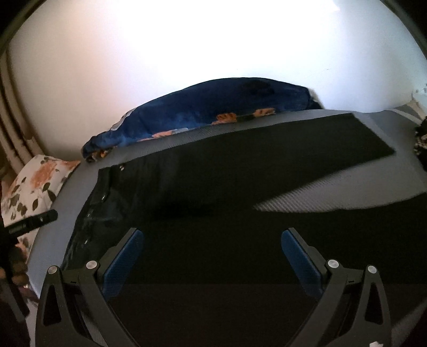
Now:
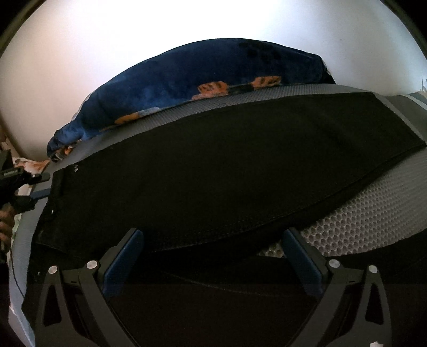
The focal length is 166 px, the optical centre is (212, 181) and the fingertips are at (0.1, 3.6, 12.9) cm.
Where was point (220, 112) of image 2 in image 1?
[230, 135]
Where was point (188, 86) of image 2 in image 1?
[209, 115]
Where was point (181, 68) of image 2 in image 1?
[204, 101]
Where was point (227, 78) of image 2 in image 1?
[236, 110]
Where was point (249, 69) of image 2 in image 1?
[251, 103]
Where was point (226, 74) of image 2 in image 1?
[235, 107]
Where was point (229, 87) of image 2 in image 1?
[237, 116]
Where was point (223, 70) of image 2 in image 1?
[233, 104]
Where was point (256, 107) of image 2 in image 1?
[256, 132]
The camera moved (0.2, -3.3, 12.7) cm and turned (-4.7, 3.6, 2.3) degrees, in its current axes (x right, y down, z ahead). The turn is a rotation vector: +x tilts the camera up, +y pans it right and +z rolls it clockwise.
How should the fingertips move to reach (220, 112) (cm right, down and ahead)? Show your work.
Same point in image 1: (230, 135)
Lens distortion: small
Without the rotation = (230, 135) rotated by (4.7, -3.6, -2.3) degrees = (218, 120)
Parallax in y = 120 − 112 = 8 px, too small to triangulate
Estimated depth ≈ 22.4 cm
Right of the camera ≈ 1.1 cm
Down from the camera ≈ -9.9 cm
From the fingertips = (right, down, depth) − fingertips = (1.1, -9.9, 22.4) − (0.1, 3.6, 12.9) = (1.0, -13.5, 9.5) cm
Between the fingers? no
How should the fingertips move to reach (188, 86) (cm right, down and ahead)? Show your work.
Same point in image 1: (209, 115)
Lens distortion: too large to triangulate
Estimated depth ≈ 25.6 cm
Right of the camera ≈ -4.3 cm
Down from the camera ≈ -16.7 cm
From the fingertips = (right, down, depth) − fingertips = (-4.3, -16.7, 25.6) − (0.1, 3.6, 12.9) = (-4.4, -20.3, 12.7) cm
Between the fingers? no
